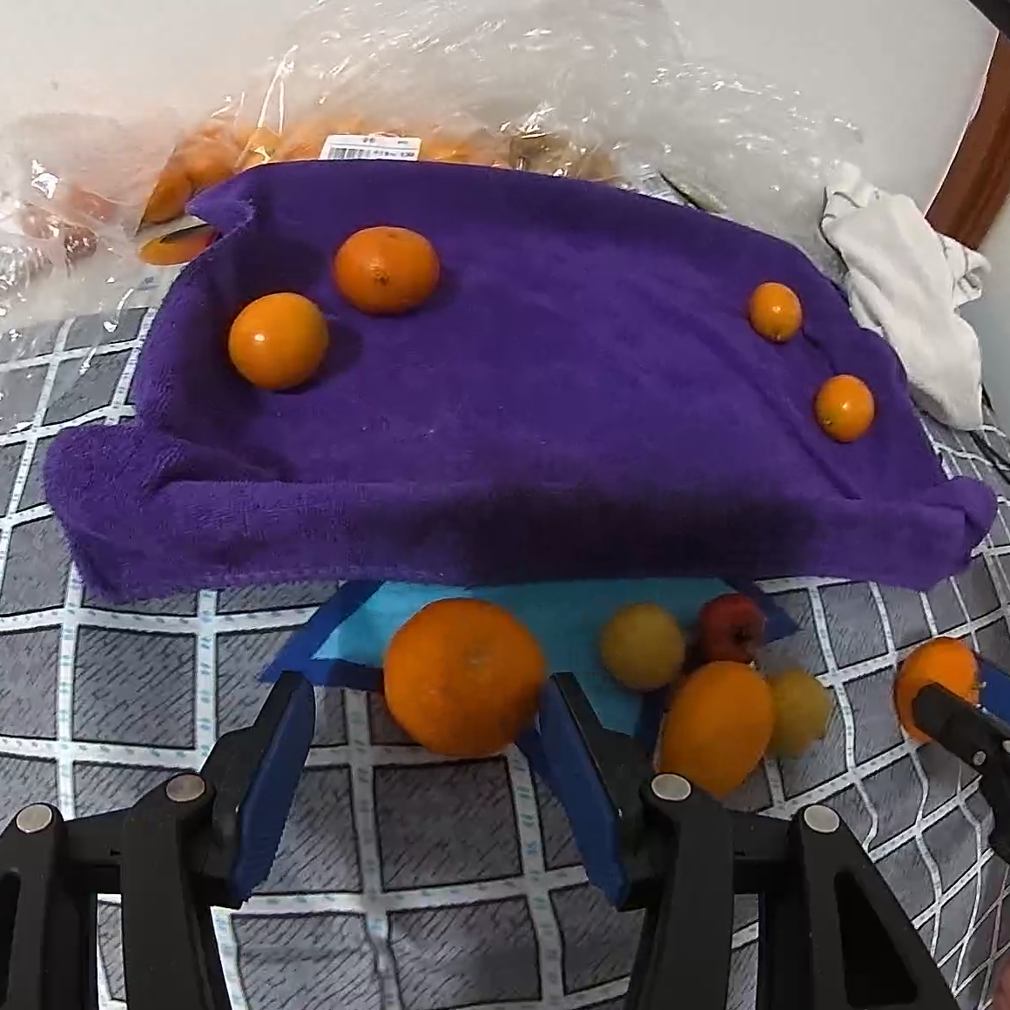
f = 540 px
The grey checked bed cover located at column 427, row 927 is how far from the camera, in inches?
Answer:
4
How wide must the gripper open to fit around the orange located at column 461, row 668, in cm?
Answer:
4
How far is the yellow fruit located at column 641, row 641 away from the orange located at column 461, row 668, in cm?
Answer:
5
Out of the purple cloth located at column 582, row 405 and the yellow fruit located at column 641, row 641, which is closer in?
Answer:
yellow fruit
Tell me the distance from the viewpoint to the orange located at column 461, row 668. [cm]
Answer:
12
